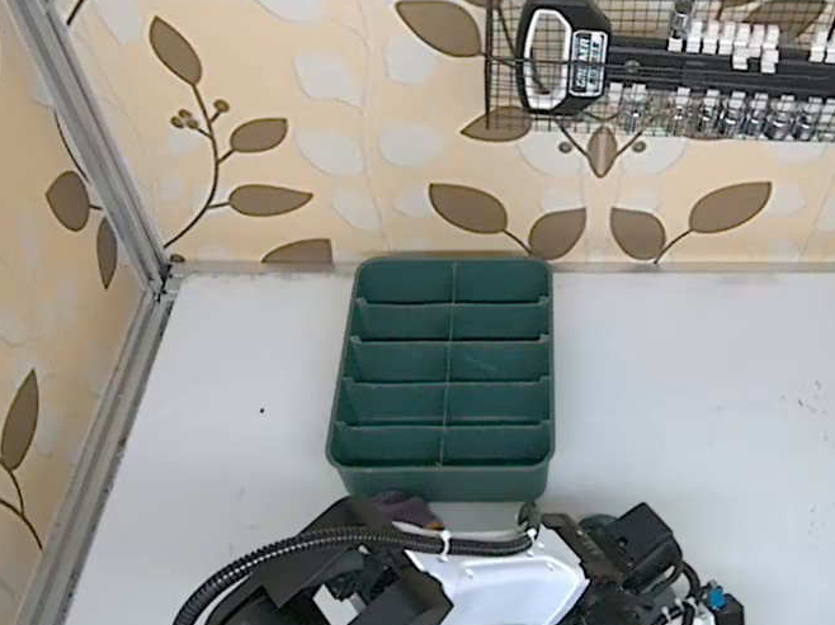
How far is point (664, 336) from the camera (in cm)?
119.5
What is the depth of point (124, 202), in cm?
116.4
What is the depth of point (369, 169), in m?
1.141
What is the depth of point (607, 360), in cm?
114.6
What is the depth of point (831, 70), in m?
0.846
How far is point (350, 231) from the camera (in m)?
1.215
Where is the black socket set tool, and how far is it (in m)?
(570, 60), 0.852 m
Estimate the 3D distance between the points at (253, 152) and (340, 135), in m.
0.115
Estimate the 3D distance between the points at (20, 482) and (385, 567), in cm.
62.1
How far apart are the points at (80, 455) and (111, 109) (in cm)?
40.6
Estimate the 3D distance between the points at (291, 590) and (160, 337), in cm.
74.9
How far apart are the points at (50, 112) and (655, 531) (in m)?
0.820
